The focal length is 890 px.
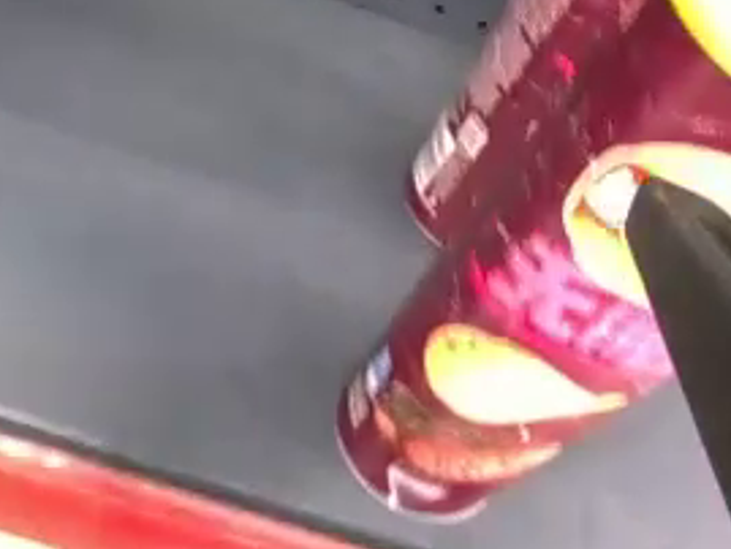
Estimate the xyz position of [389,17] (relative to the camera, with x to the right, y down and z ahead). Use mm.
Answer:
(11, -140, 502)

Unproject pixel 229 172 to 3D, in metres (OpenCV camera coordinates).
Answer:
(-0.062, -0.044, 0.395)

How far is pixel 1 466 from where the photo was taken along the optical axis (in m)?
0.30

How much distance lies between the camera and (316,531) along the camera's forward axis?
31.6 centimetres

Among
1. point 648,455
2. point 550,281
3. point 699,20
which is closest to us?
point 699,20

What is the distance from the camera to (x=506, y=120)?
1.175 feet

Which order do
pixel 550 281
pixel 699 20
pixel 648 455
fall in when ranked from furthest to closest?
pixel 648 455
pixel 550 281
pixel 699 20

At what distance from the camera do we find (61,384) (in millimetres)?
310

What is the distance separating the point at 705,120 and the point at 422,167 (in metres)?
0.22

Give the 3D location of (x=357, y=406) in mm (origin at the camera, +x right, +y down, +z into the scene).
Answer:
(-5, 47, 322)

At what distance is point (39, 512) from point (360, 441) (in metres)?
0.12

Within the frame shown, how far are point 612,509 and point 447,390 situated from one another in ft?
0.39

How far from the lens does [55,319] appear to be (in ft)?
1.06

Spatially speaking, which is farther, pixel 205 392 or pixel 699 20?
pixel 205 392

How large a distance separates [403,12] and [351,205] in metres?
0.15

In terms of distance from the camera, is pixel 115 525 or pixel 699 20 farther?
pixel 115 525

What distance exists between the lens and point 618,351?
0.24m

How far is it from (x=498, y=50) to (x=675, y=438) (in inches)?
6.76

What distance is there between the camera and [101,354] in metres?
0.32

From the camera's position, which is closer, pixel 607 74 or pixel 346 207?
pixel 607 74

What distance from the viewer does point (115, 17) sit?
428 mm

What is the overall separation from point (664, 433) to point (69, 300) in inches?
9.62

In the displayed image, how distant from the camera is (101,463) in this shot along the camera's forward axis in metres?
0.30
